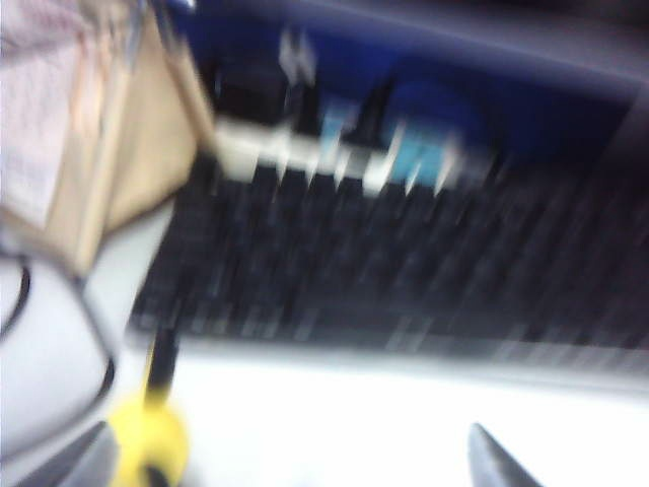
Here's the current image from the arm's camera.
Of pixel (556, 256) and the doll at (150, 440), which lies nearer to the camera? The doll at (150, 440).
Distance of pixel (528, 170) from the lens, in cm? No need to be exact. Maybe 35 cm.
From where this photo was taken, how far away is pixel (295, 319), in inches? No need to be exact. 9 in, roughly.
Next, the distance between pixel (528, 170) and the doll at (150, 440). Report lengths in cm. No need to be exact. About 31 cm.
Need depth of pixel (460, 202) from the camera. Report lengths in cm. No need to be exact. About 29 cm from the camera.
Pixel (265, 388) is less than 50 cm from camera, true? yes
